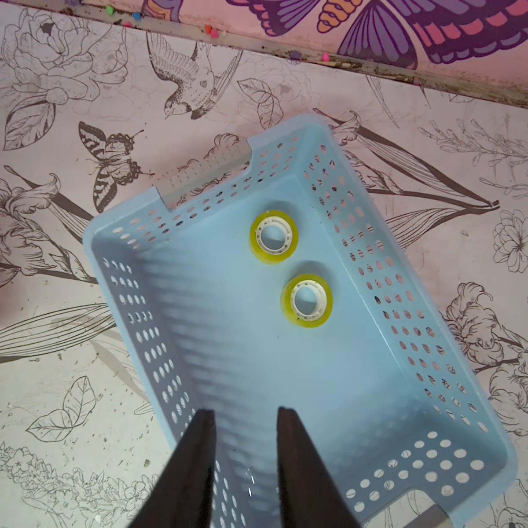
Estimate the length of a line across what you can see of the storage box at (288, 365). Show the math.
True span ~ 21.4 cm
Edge pixels: (163, 432), (427, 292)
Apparent span = sqrt((427 - 163)**2 + (432 - 292)**2) = 299 px
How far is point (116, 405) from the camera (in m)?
0.278
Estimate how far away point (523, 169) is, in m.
0.339
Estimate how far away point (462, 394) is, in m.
0.231
